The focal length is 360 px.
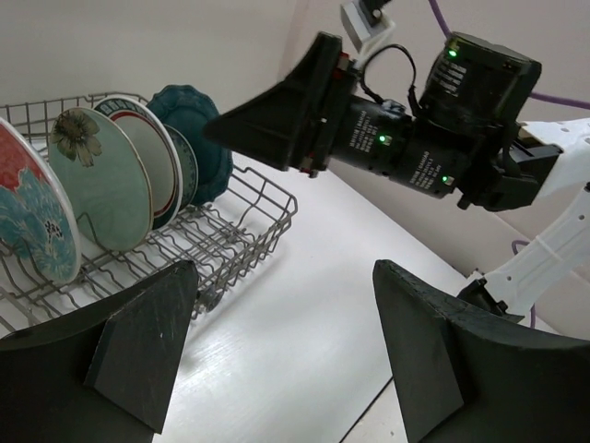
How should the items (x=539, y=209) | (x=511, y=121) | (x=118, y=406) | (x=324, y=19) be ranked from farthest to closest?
(x=324, y=19), (x=539, y=209), (x=511, y=121), (x=118, y=406)

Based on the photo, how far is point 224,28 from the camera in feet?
2.682

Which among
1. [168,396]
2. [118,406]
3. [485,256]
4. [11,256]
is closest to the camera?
[118,406]

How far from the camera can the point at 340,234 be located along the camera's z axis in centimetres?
78.0

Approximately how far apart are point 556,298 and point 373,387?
0.515m

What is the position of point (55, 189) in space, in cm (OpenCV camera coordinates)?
(-23.6, -3.6, 34.9)

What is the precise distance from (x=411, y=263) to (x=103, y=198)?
0.616 m

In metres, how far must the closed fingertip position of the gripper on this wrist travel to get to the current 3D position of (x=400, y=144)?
0.176

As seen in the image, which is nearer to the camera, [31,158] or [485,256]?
[31,158]

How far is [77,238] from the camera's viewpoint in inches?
14.46

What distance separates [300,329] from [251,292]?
0.097 metres

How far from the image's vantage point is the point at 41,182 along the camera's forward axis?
35.4 cm

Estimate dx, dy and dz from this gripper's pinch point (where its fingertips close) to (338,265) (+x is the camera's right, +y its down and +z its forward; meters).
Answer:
(0.085, 0.059, 0.551)

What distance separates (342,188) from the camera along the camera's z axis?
3.095 feet

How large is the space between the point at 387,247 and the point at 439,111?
0.579 m

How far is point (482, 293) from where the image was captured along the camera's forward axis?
0.540 metres

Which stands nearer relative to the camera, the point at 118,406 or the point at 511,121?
the point at 118,406

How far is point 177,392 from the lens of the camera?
41.3 centimetres

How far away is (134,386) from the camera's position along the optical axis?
0.309 ft

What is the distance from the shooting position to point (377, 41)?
11.03 inches

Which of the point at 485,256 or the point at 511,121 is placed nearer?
the point at 511,121

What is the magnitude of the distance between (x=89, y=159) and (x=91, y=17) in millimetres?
321

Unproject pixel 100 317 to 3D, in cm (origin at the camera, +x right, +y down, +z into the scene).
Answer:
(-4.8, 2.2, 8.7)

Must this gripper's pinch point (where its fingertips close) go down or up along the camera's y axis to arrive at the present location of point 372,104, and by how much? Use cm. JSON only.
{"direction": "up", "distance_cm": 11.2}

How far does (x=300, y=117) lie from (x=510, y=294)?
431 mm

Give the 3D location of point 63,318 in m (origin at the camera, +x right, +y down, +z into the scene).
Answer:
(-0.058, 0.023, 0.088)

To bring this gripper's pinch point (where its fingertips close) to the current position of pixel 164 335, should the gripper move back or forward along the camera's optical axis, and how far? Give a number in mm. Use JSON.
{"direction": "back", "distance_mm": 35}
